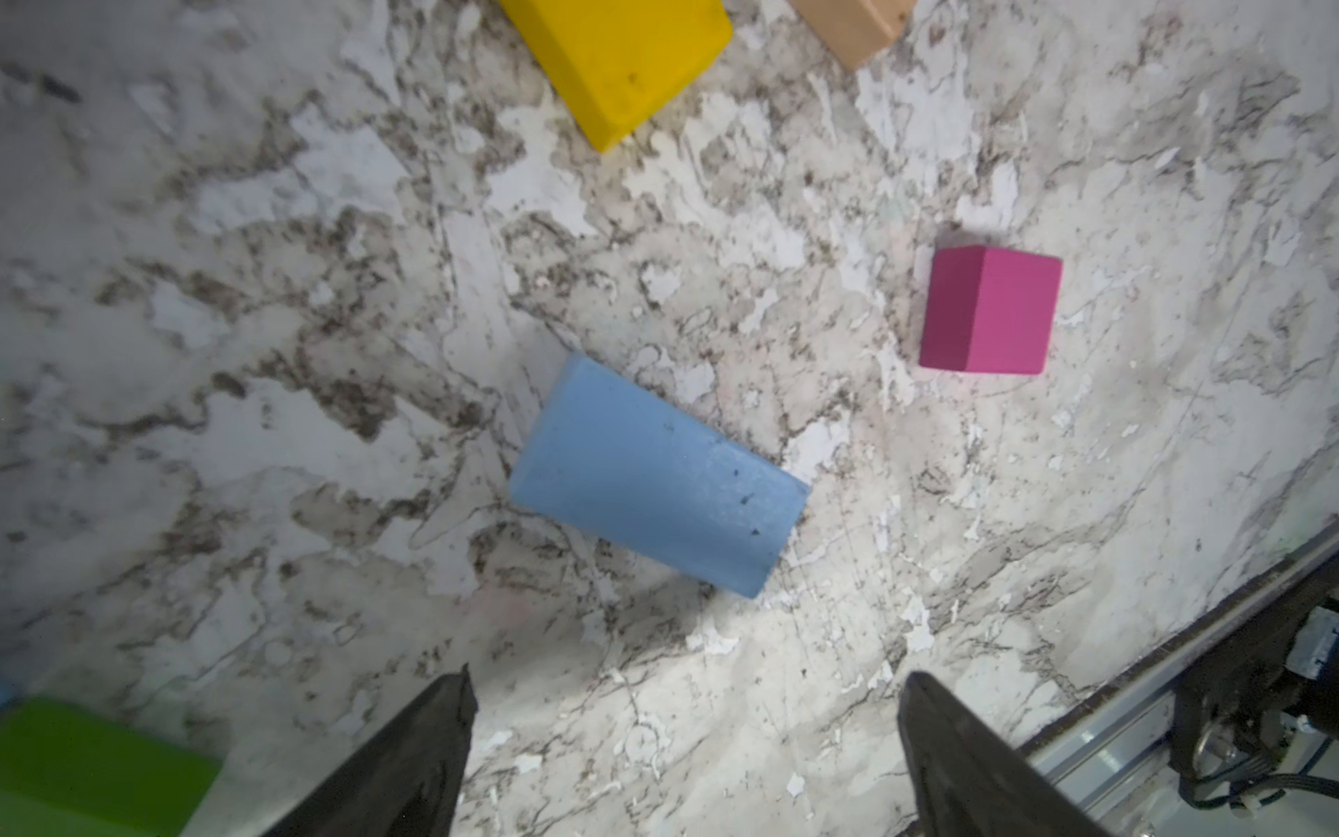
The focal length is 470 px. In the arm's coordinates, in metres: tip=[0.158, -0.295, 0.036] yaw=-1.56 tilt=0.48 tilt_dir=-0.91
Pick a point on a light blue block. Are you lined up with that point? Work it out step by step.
Light blue block: pixel (625, 469)
Where the gripper would land: (635, 620)
Offset right in the image ≈ -0.007 m
Offset up in the image ≈ 0.042 m
Image right, in the arm's axes = (cos(yaw), sin(yaw)) = (cos(-1.56), sin(-1.56)) = (0.011, -1.000)
Image up, in the arm's axes = (-sin(yaw), cos(yaw)) = (1.000, 0.011)
Move = offset right × image right + offset up × image up = -0.007 × (0.011, -1.000) + 0.042 × (1.000, 0.011) = (0.042, 0.007) m
New position = tip + move = (0.158, -0.295) + (0.042, 0.007) = (0.200, -0.288) m
Length of the move = √(0.042² + 0.007²) = 0.043 m
Lined up (within 0.02 m)? 0.043 ≥ 0.02, so no
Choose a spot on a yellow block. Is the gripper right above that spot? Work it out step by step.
Yellow block: pixel (621, 54)
Where the gripper would land: (635, 620)
Offset right in the image ≈ -0.006 m
Offset up in the image ≈ 0.111 m
Image right, in the arm's axes = (cos(yaw), sin(yaw)) = (cos(-1.56), sin(-1.56)) = (0.011, -1.000)
Image up, in the arm's axes = (-sin(yaw), cos(yaw)) = (1.000, 0.011)
Move = offset right × image right + offset up × image up = -0.006 × (0.011, -1.000) + 0.111 × (1.000, 0.011) = (0.111, 0.007) m
New position = tip + move = (0.158, -0.295) + (0.111, 0.007) = (0.269, -0.288) m
Length of the move = √(0.111² + 0.007²) = 0.111 m
Lined up (within 0.02 m)? 0.111 ≥ 0.02, so no
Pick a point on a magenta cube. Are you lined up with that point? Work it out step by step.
Magenta cube: pixel (992, 286)
Where the gripper would land: (635, 620)
Offset right in the image ≈ 0.089 m
Offset up in the image ≈ 0.077 m
Image right, in the arm's axes = (cos(yaw), sin(yaw)) = (cos(-1.56), sin(-1.56)) = (0.011, -1.000)
Image up, in the arm's axes = (-sin(yaw), cos(yaw)) = (1.000, 0.011)
Move = offset right × image right + offset up × image up = 0.089 × (0.011, -1.000) + 0.077 × (1.000, 0.011) = (0.078, -0.088) m
New position = tip + move = (0.158, -0.295) + (0.078, -0.088) = (0.236, -0.383) m
Length of the move = √(0.078² + (-0.088)²) = 0.118 m
Lined up (within 0.02 m)? 0.118 ≥ 0.02, so no
